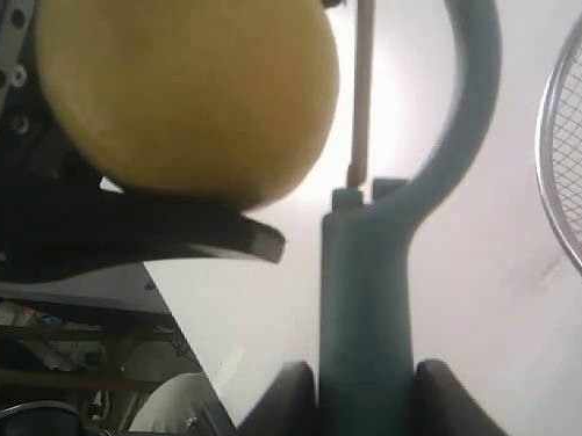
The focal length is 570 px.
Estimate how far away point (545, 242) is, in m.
0.31
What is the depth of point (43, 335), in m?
1.99
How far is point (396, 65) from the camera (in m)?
0.46
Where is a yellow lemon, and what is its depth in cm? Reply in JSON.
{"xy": [207, 97], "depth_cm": 10.0}
